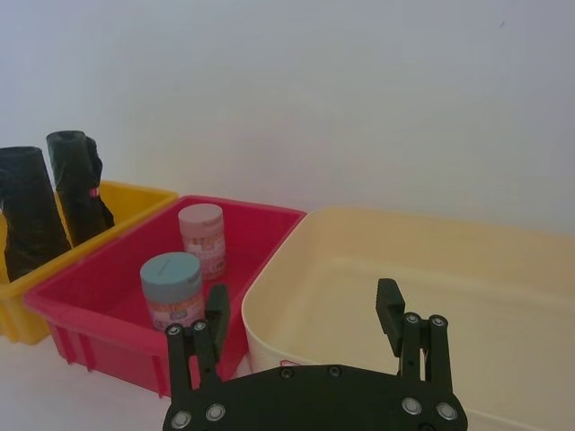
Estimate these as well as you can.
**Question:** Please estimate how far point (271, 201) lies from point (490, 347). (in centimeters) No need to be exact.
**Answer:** Approx. 34 centimeters

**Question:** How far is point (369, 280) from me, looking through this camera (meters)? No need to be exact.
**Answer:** Approx. 0.42 meters

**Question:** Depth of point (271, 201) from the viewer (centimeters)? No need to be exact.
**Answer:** Approx. 55 centimeters

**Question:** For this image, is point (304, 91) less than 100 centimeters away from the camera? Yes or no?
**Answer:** Yes

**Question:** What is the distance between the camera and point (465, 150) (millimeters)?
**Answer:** Approx. 430 millimeters

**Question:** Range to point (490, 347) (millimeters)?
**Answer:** Approx. 324 millimeters

